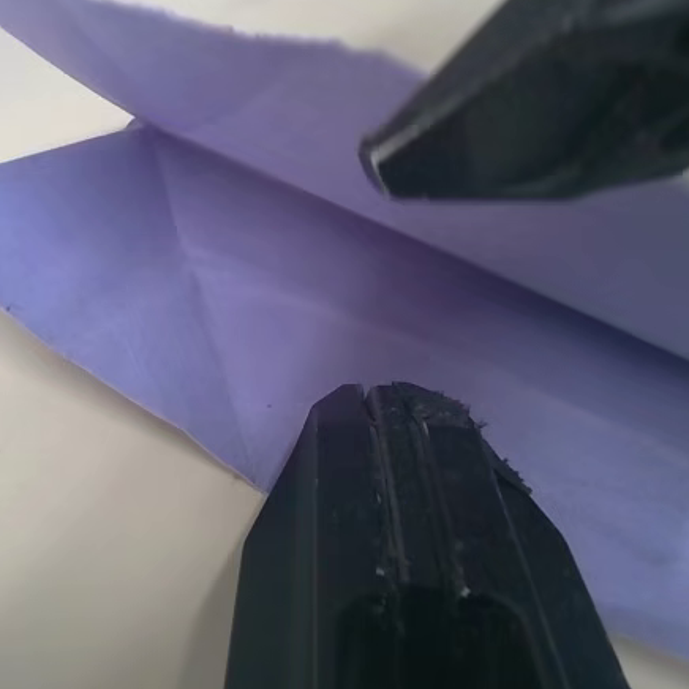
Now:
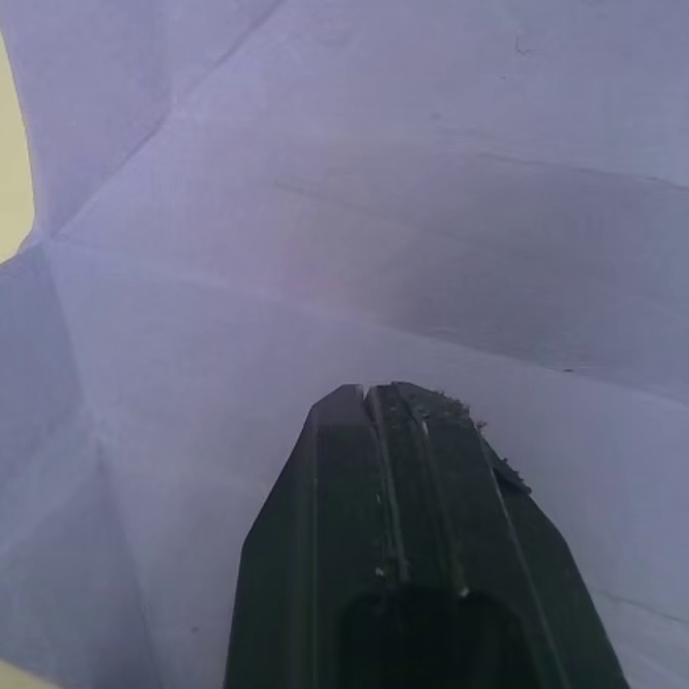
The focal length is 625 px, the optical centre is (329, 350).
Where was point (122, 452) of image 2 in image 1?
[215, 265]
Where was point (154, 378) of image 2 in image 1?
[248, 222]
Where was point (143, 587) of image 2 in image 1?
[224, 358]
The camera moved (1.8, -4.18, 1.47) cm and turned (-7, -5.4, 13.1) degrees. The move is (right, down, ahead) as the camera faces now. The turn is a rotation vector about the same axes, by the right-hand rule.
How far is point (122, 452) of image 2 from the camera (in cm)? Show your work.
Same point in image 1: (215, 265)
Lens distortion: small
With the camera's turn undone = (215, 265) rotated by (7, 5.4, -13.1) degrees = (248, 210)
Shift in y = 210 - 452 = -242 px
Pixels from centre = 210 - 350 = -140 px
Depth = (focal length * move down - pixels from centre * move ahead) / shift = (625 * (-4.18) - (-140) * 1.47) / (-242) = (-2612.5 - (-205.8)) / (-242) = -2406.7 / (-242) = 9.9 cm
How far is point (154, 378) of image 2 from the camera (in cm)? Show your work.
Same point in image 1: (248, 222)
Lens distortion: small
With the camera's turn undone = (248, 222) rotated by (7, 5.4, -13.1) degrees = (269, 158)
Shift in y = 158 - 378 = -220 px
Pixels from centre = 158 - 350 = -192 px
Depth = (focal length * move down - pixels from centre * move ahead) / shift = (625 * (-4.18) - (-192) * 1.47) / (-220) = (-2612.5 - (-282.24)) / (-220) = -2330.26 / (-220) = 10.6 cm
